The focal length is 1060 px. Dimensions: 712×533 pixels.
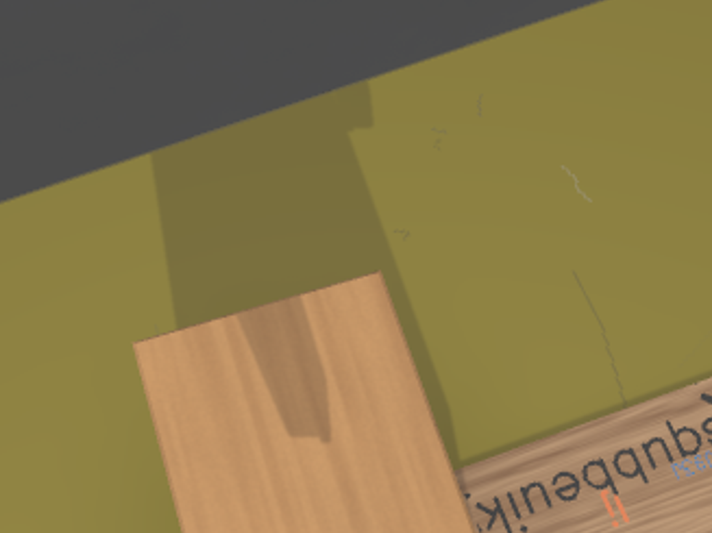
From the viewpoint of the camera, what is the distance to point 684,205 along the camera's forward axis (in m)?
0.257

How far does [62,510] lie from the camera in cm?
22.6

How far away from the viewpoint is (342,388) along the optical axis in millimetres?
166

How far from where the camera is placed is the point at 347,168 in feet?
0.862

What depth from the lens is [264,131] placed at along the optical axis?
10.53 inches
